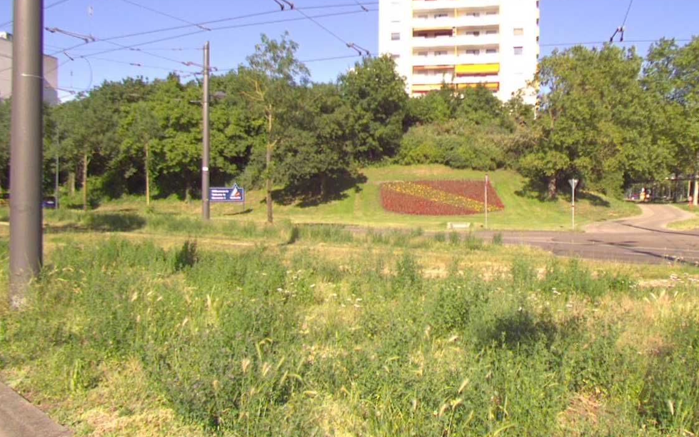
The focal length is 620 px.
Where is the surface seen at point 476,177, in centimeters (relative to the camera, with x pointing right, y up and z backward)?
(1061, 330, -5119)

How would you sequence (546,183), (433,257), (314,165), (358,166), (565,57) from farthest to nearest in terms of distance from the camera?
(358,166)
(546,183)
(565,57)
(314,165)
(433,257)

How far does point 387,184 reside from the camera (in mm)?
50743

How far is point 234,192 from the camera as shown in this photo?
47119 mm

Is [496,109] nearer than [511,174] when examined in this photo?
No

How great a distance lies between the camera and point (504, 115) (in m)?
58.7

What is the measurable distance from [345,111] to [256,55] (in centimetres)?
1955

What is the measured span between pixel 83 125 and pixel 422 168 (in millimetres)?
26612

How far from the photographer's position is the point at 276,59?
86.1 ft

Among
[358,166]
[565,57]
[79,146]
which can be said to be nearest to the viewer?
[79,146]

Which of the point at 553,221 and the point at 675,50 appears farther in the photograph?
the point at 675,50

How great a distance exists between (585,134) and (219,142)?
99.5ft

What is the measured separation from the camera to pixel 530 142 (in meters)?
47.7

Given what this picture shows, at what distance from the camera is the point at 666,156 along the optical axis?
64884 mm

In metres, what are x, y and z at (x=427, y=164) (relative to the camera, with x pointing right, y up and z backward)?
(6.80, 4.56, -53.76)

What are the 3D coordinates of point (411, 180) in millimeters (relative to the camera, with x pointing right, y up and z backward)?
(5179, 3105, -51278)

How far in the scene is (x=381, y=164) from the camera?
177 ft

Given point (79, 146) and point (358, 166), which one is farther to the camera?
point (358, 166)

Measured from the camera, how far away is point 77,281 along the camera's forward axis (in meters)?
7.83

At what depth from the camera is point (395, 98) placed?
51.7 m

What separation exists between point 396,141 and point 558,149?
629 inches

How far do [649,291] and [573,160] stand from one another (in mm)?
38238

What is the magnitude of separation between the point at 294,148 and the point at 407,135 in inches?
578
